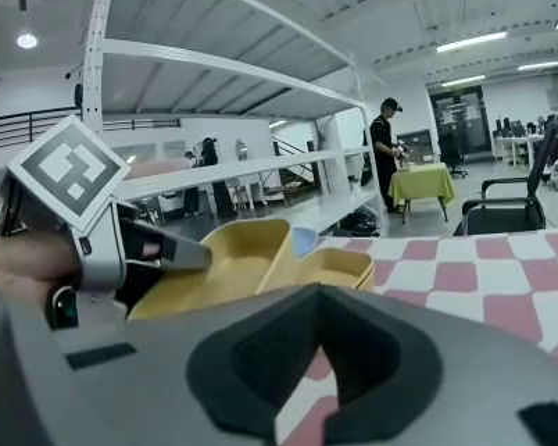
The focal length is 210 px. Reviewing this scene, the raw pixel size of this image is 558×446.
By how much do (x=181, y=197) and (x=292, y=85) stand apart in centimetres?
462.7

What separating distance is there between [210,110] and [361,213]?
5.103 feet

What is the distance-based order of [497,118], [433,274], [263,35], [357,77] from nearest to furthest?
[433,274]
[263,35]
[357,77]
[497,118]

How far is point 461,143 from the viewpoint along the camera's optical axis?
346.6 cm

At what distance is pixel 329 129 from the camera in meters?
2.00

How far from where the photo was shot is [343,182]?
2.17 m

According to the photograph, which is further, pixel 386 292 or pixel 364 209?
pixel 364 209

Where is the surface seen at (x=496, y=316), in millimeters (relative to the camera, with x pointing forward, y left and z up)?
(158, -238, -123)

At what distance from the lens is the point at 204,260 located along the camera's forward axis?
0.753 ft

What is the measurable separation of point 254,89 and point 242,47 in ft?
1.54

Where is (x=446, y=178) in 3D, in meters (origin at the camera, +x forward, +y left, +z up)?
(1.770, -1.790, 0.429)

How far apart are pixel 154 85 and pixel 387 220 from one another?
107.93 inches

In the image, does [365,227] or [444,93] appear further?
[444,93]

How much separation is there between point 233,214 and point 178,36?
3306 millimetres

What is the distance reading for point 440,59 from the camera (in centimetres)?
269.7

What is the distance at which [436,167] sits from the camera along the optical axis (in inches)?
72.52

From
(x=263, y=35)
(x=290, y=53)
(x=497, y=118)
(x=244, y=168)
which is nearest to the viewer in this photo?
(x=244, y=168)

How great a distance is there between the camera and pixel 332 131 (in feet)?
6.64

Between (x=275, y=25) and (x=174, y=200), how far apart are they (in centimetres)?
463.0

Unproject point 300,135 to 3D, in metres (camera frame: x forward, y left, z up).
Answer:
(4.948, -0.487, 2.187)

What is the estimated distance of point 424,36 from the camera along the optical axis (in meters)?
2.13

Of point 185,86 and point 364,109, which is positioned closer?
point 185,86

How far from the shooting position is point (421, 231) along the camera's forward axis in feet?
6.48
